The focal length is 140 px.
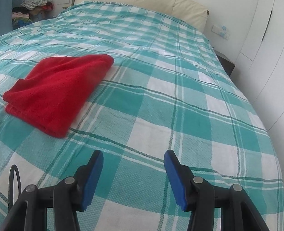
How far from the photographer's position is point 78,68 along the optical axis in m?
0.314

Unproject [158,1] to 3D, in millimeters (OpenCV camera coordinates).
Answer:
(201, -1245, 1147)

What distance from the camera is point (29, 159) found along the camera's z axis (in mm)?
159

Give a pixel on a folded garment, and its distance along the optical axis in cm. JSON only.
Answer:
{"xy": [58, 95], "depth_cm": 23.7}

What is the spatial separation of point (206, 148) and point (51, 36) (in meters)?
0.862

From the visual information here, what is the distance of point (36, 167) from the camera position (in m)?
0.153

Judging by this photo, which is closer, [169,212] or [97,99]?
[169,212]

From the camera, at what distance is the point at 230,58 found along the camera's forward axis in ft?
5.119

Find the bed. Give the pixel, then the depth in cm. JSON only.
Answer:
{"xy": [176, 109], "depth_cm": 32.8}

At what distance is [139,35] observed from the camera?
859mm

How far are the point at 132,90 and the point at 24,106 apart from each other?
0.838 ft

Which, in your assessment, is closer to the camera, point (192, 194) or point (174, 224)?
point (192, 194)

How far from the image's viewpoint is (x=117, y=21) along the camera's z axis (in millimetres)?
1052

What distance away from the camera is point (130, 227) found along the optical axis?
136 millimetres

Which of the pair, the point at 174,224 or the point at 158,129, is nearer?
the point at 174,224

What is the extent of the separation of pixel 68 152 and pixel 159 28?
1264 millimetres

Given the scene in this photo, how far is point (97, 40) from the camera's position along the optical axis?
586mm

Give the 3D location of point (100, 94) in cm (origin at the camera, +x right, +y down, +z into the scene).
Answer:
(-9.5, -4.8, 30.7)

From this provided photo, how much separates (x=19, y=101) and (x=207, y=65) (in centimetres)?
82.1
